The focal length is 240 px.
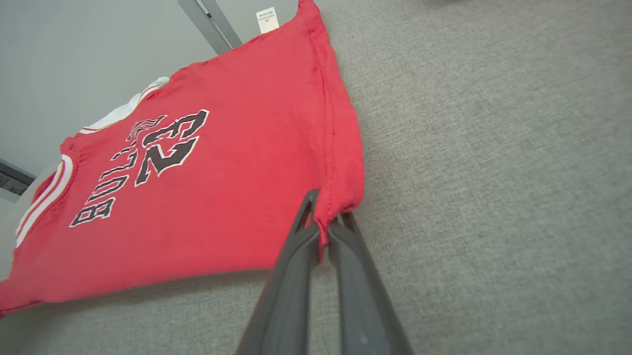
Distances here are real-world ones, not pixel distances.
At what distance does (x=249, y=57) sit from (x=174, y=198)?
18.4cm

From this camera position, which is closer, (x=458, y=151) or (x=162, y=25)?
(x=458, y=151)

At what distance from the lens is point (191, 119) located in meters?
0.25

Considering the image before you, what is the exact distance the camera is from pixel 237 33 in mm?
637

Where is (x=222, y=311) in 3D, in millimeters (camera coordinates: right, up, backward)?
(-52, -78, -137)

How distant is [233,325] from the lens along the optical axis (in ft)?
0.43

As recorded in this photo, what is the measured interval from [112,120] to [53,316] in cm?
28.2

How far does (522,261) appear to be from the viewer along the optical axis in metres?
0.10

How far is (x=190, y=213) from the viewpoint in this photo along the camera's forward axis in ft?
0.57

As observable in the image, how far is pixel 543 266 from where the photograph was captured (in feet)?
0.31

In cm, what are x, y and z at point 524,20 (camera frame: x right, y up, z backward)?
(14.4, 10.7, -16.0)

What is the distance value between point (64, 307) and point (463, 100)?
1.108 feet

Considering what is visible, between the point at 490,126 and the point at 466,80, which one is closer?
the point at 490,126

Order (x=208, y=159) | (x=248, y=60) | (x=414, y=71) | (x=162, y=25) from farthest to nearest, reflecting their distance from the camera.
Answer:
1. (x=162, y=25)
2. (x=248, y=60)
3. (x=208, y=159)
4. (x=414, y=71)

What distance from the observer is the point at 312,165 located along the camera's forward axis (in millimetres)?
152

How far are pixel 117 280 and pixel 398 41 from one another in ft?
0.91

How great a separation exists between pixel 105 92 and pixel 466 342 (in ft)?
3.24

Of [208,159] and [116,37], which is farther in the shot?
[116,37]

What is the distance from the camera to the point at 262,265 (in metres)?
0.13

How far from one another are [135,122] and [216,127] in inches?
7.32

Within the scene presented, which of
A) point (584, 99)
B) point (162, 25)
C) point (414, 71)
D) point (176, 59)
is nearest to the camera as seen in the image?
point (584, 99)

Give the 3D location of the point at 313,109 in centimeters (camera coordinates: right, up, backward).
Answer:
(-0.1, 4.7, -17.4)

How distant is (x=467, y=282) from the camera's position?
10.1 centimetres
